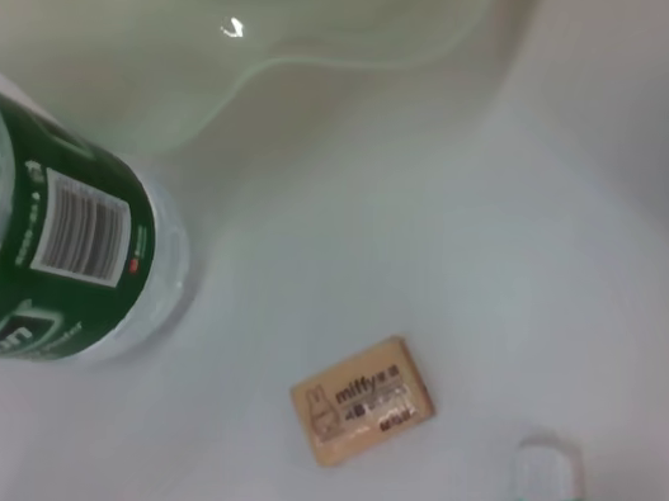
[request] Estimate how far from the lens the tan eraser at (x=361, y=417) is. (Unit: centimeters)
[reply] That's 19.3 cm.
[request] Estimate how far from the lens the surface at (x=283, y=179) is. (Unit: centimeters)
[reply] Somewhere near 22.1 cm.
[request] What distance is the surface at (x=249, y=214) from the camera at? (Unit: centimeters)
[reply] Estimated at 22.2 cm.
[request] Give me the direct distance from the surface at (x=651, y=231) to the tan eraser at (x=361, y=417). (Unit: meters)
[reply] Approximately 0.087 m.
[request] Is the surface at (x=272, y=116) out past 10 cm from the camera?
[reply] Yes.
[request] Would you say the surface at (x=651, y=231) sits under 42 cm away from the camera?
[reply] Yes.
